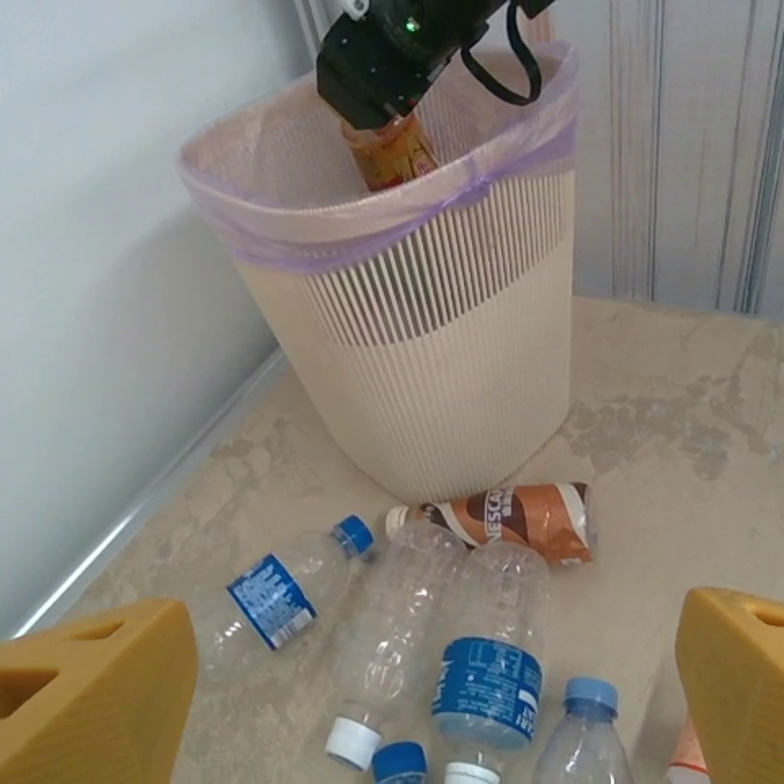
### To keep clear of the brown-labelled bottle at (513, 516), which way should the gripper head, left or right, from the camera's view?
left

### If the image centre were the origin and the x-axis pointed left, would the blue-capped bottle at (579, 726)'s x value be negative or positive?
negative

